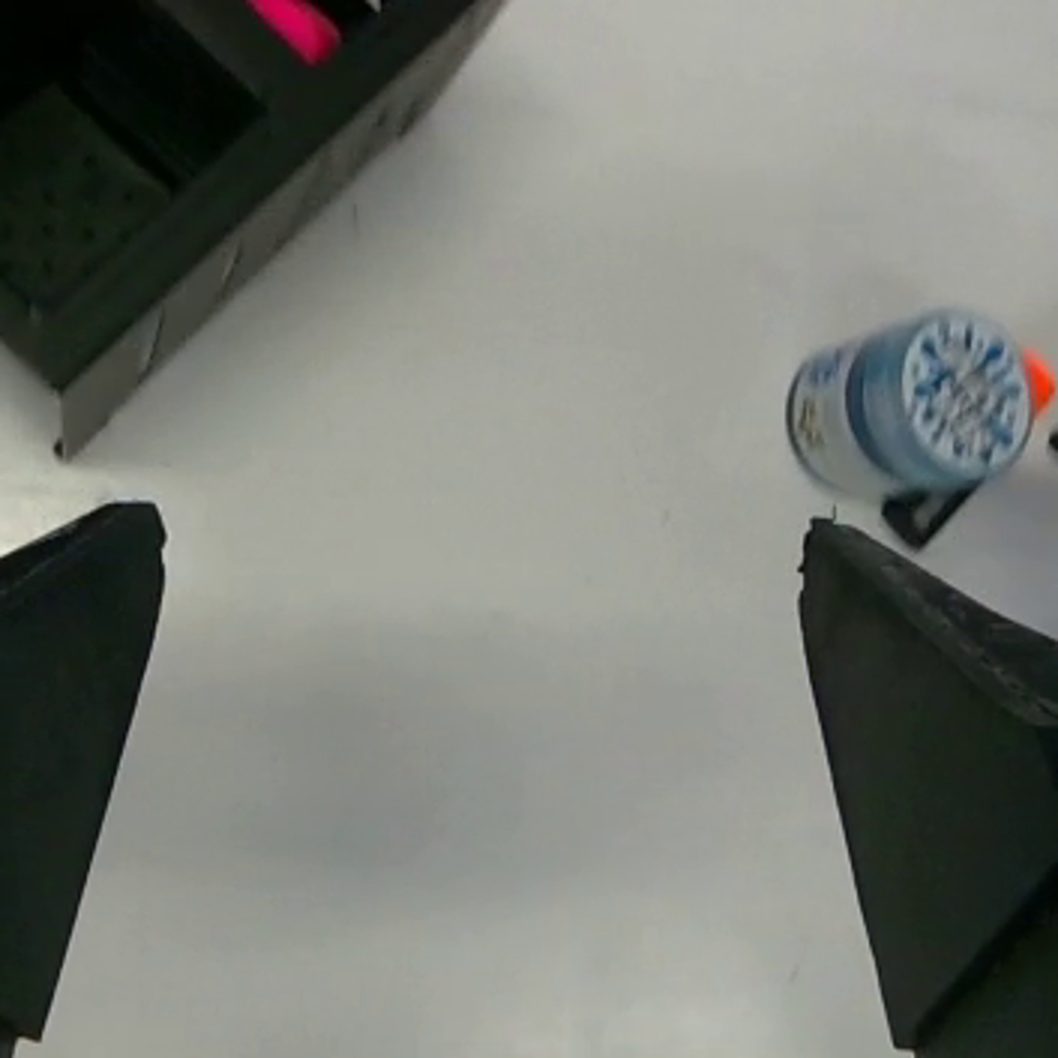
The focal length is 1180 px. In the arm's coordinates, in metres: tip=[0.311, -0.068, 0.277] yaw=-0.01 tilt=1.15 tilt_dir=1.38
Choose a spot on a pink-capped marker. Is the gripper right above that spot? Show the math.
Pink-capped marker: pixel (292, 19)
Spot straight below the gripper: (210, 624)
Offset right in the image ~ -0.004 m
Offset up in the image ~ 0.149 m
Image right, in the arm's axes = (cos(yaw), sin(yaw)) = (cos(-0.01), sin(-0.01)) = (1.000, -0.010)
Image up, in the arm's axes = (-sin(yaw), cos(yaw)) = (0.010, 1.000)
Move = offset right * image right + offset up * image up = -0.004 * (1.000, -0.010) + 0.149 * (0.010, 1.000) = (-0.003, 0.149) m
Target = tip + move = (0.311, -0.068) + (-0.003, 0.149) = (0.308, 0.081) m
Length of the move = sqrt((-0.003)**2 + 0.149**2) = 0.149 m
Lined up (within 0.02 m)? 0.149 >= 0.02, so no
